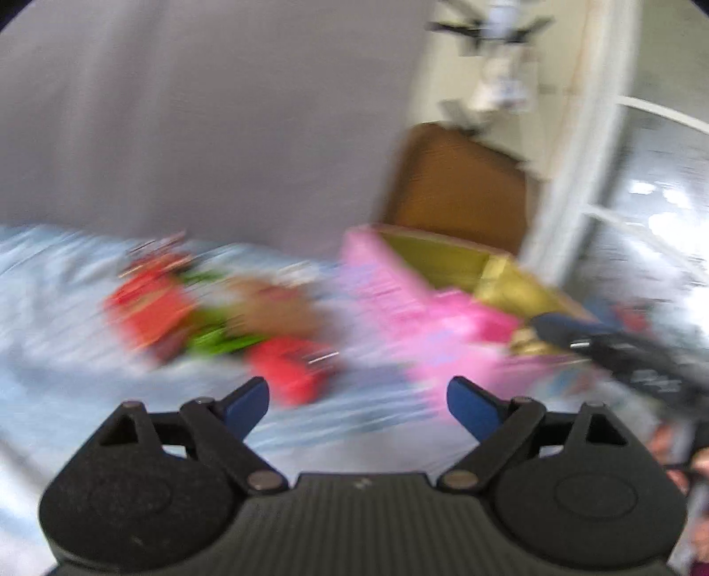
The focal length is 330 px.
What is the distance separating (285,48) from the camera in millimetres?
301

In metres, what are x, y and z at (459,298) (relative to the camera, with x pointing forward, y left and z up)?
(0.372, -0.112, 0.006)

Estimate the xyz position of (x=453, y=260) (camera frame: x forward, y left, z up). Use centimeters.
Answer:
(54.4, -15.4, 7.4)

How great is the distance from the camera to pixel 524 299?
522 mm

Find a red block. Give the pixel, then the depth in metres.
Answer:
(293, 366), 0.229 metres

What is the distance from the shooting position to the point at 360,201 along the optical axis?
45.5 centimetres

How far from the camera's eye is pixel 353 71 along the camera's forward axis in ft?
1.143

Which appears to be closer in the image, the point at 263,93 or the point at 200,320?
the point at 200,320

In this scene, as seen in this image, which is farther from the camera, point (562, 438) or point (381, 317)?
point (381, 317)

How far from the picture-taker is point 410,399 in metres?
0.266

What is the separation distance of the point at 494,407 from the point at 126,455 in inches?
4.49

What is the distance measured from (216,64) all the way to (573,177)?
2.159ft

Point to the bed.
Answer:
(58, 284)

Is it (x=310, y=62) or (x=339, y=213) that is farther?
(x=339, y=213)

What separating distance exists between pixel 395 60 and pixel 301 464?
469 millimetres

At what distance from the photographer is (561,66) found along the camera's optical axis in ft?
1.435

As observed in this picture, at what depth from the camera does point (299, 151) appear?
38.6 centimetres

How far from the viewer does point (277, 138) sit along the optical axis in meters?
0.366

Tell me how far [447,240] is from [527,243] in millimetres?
236
